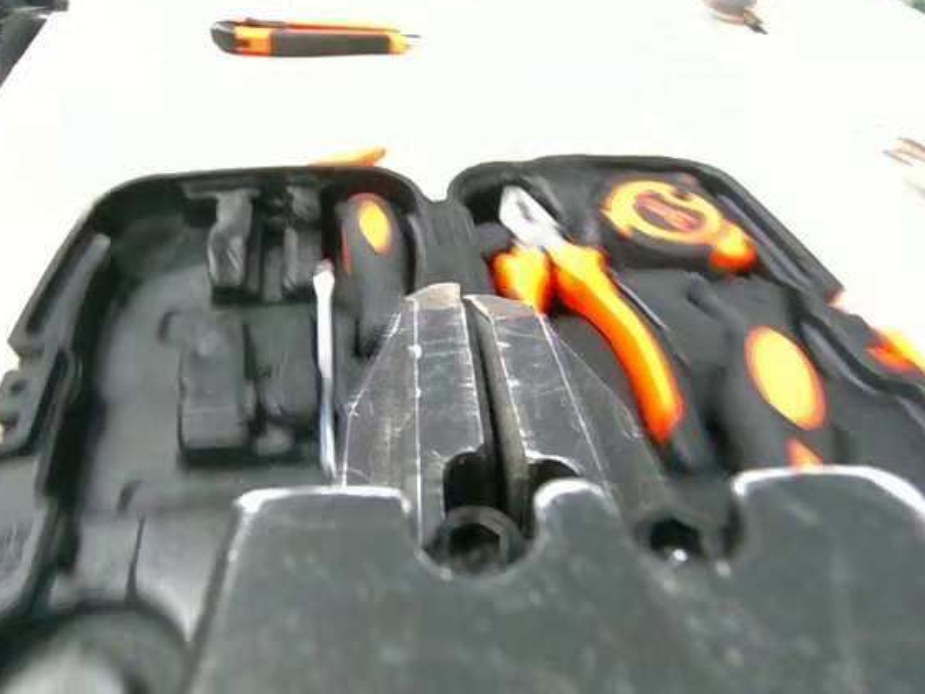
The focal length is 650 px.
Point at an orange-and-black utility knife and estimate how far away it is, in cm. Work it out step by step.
Pixel: (253, 38)
Edge pixels: (211, 35), (407, 42)
Size in the image = √((407 − 211)² + (42 − 35)²) = 196 px
True size ≈ 13.8 cm
Distance = focal length × true size ÷ size in the image = 650 × 13.8 ÷ 196 = 45.8 cm
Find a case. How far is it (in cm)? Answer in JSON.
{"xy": [154, 538], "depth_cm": 16.2}
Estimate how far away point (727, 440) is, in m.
0.193
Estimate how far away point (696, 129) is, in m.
0.404
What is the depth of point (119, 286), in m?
0.247
